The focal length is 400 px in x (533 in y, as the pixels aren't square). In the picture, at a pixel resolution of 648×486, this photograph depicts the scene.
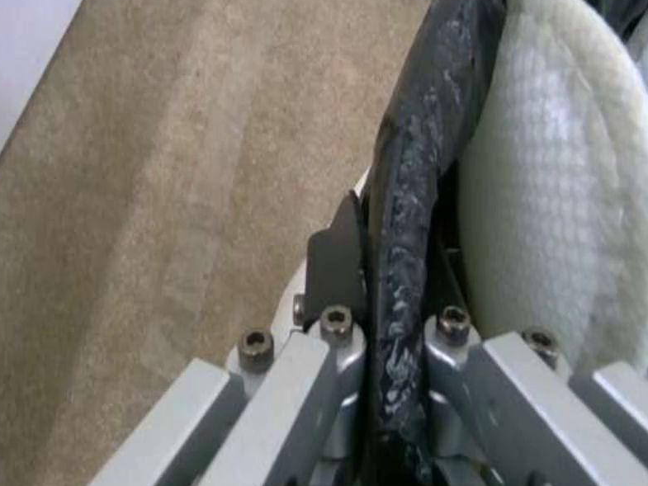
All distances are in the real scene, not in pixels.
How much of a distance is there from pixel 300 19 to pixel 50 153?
392mm

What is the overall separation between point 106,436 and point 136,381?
0.046 meters

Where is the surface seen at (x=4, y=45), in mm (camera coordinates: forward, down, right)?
(402, -148, -319)

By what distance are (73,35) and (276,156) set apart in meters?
0.286

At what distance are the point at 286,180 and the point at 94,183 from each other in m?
0.233

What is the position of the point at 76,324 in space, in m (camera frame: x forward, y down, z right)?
(0.427, 0.064, -0.258)

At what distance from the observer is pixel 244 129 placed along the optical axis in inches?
22.19

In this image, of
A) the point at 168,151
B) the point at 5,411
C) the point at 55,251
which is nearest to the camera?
the point at 5,411

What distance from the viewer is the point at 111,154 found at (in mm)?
492

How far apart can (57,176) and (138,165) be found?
8.5 centimetres

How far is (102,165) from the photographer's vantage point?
48.4 centimetres

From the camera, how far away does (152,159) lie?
0.507 metres

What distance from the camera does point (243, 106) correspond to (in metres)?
0.575

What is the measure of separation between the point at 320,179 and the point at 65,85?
0.335m

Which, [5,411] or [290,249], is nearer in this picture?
[5,411]

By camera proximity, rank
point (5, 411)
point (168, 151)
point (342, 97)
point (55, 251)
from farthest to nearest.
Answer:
point (342, 97), point (168, 151), point (55, 251), point (5, 411)

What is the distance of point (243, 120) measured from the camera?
0.568 meters

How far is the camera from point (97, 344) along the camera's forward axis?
429 millimetres

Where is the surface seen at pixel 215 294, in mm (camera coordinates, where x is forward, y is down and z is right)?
(484, 46, -129)

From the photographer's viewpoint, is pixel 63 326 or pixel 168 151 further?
pixel 168 151

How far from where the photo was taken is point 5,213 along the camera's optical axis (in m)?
0.435

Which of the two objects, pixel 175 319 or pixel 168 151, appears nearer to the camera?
pixel 175 319

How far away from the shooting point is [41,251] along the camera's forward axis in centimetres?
43.6
